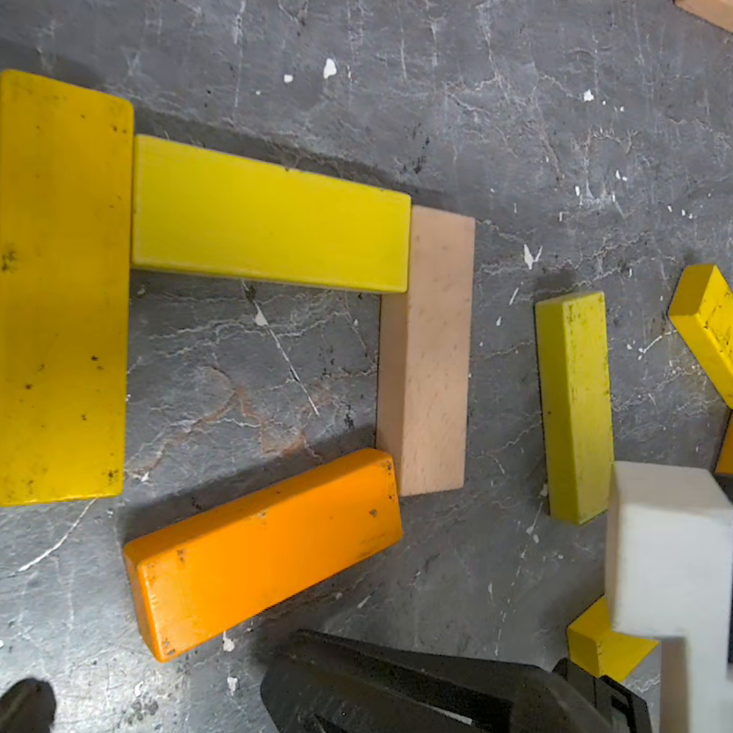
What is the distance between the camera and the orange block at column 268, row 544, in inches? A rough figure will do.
Approx. 7 inches.

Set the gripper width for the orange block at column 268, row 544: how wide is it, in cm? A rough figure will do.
Approx. 3 centimetres.

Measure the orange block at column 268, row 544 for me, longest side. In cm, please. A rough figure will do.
Approx. 9 centimetres.

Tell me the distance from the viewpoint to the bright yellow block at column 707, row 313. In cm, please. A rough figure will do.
Approx. 29 centimetres.

